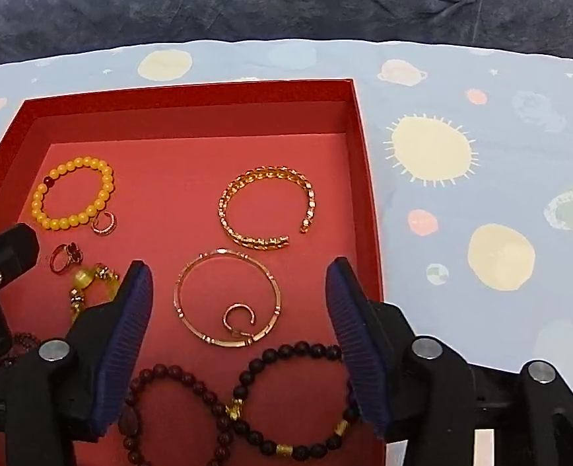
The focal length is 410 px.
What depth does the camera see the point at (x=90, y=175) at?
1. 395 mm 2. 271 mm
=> 2.
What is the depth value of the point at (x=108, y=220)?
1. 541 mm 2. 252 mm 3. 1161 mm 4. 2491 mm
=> 2.
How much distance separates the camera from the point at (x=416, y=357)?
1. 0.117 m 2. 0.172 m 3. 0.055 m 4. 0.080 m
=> 4.
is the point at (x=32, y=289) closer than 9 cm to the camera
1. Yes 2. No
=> 2.
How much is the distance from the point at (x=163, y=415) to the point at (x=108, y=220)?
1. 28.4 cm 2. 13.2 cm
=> 2.
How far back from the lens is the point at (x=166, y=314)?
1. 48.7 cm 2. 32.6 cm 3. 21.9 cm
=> 3.
